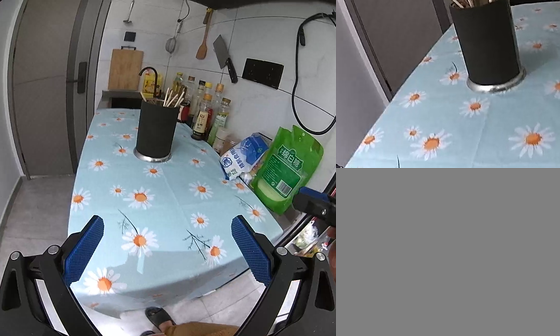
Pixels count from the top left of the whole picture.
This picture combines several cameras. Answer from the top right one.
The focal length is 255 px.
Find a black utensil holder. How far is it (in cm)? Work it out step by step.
Position in the image: (488, 44)
Edges: (461, 48), (516, 37)
Apparent span = √((516 − 461)² + (48 − 37)²) = 56 px
True span ≈ 10.0 cm
Depth = focal length × true span / apparent span = 255 × 10.0 / 56 = 45.5 cm
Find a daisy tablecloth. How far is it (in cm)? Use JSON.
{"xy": [518, 160], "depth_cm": 32.6}
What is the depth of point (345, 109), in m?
1.684
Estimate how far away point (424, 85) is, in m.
0.556
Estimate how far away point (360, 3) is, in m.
1.574
